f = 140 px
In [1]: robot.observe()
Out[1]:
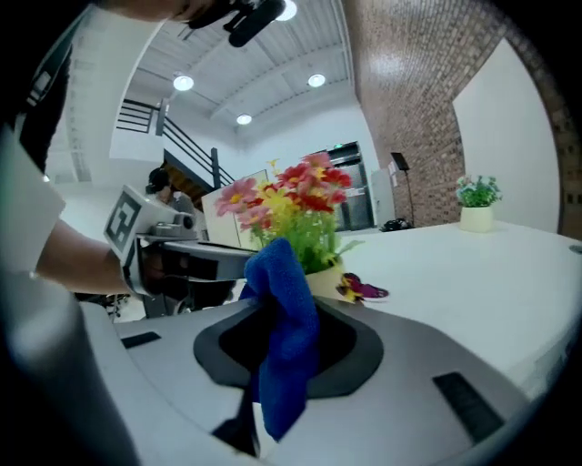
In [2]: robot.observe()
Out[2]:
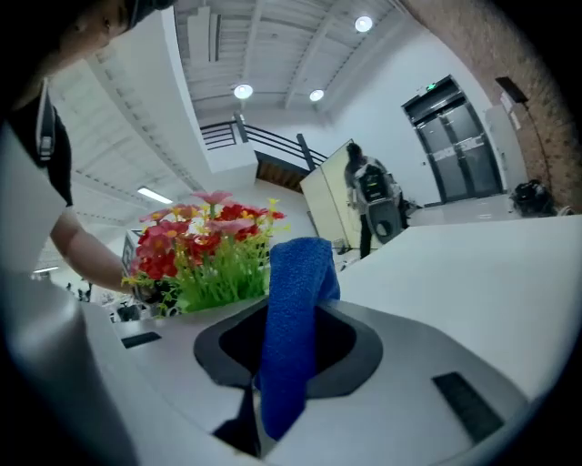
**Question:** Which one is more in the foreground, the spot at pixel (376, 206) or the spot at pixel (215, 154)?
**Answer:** the spot at pixel (376, 206)

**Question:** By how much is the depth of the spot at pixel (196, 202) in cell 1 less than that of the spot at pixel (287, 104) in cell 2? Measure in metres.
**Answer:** 0.66 metres

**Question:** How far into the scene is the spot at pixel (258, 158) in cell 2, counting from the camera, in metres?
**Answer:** about 3.30 metres

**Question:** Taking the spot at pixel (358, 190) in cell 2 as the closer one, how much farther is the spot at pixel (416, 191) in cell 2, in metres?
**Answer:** about 2.13 metres

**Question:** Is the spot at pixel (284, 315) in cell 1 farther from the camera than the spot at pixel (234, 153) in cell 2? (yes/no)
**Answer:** no

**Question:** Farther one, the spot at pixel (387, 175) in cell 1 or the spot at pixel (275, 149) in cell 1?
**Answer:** the spot at pixel (275, 149) in cell 1

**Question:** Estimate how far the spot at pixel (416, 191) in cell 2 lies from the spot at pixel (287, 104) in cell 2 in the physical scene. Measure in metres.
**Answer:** about 5.76 metres

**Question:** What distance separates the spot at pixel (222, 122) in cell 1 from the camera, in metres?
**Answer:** about 4.70 metres

